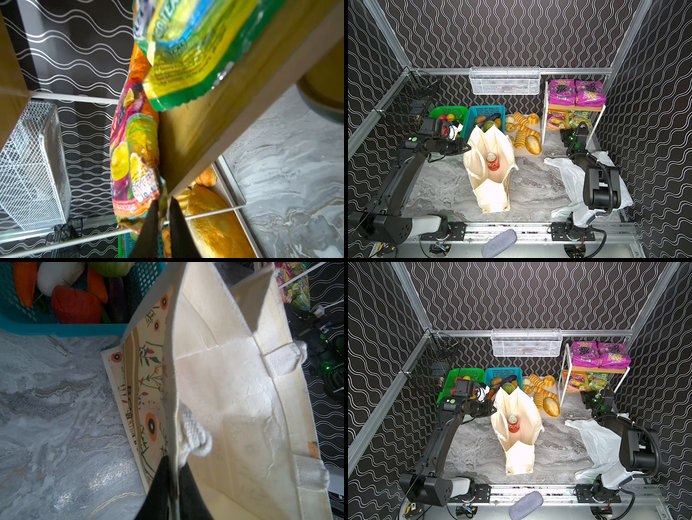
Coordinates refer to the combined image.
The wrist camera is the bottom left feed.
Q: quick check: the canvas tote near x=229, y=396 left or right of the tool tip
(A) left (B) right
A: (B) right
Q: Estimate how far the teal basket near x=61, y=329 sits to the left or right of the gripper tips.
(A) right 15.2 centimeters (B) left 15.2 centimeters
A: (B) left 15.2 centimeters
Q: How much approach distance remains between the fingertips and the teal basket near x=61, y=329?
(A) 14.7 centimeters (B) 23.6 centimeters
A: (A) 14.7 centimeters
